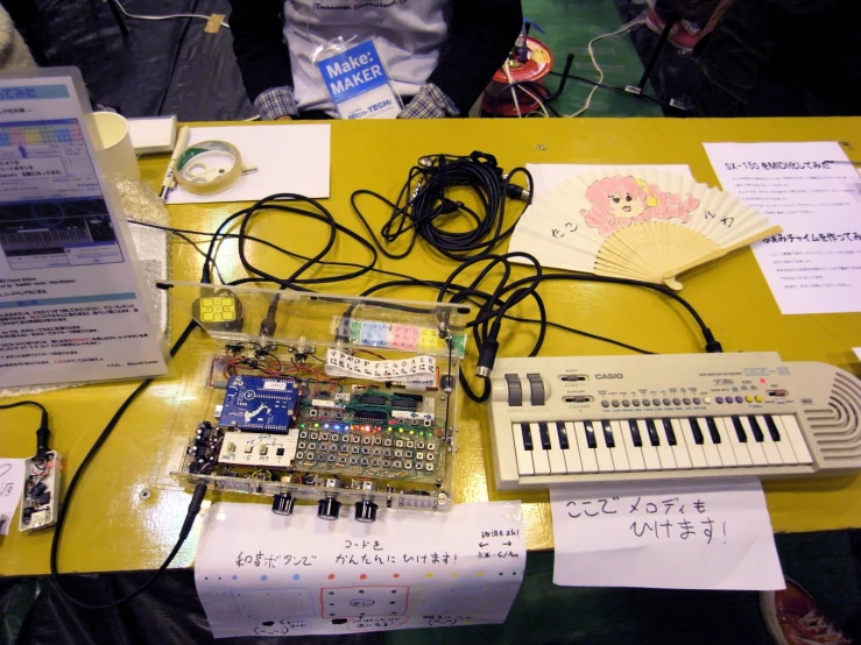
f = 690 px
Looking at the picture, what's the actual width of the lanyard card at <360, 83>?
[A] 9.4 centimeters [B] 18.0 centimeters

A

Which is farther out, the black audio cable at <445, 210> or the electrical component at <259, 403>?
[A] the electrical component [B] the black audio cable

B

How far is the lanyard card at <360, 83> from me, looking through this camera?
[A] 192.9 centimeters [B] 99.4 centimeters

B

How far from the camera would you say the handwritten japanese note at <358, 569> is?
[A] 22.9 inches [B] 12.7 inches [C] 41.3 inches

A

